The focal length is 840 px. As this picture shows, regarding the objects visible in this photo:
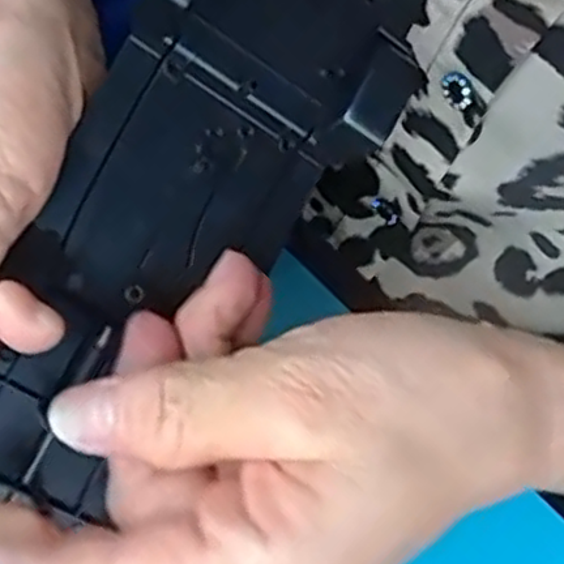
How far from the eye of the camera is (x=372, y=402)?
179 millimetres

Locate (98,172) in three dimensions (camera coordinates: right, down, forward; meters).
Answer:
(-0.049, -0.029, 0.220)

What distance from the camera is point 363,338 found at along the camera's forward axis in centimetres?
18.8

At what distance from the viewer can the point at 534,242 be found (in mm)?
293

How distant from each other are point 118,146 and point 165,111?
1.7 centimetres

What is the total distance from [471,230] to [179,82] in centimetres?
13.1

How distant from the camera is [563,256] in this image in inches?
11.32

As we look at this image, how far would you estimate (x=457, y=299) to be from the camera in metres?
0.324

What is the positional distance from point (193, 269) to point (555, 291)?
134 mm

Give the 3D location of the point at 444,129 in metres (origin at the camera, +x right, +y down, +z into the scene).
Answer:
(0.052, -0.049, 0.273)

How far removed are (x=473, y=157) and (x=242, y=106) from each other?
0.082 m

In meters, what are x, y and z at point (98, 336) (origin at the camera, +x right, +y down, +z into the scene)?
(-0.050, 0.014, 0.224)

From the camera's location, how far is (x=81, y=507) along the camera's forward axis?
0.221 metres

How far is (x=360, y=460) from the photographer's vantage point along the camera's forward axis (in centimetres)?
17.5

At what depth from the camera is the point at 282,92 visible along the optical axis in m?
0.234

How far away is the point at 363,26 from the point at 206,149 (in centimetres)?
6.1

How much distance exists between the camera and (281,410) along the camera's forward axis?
0.176m
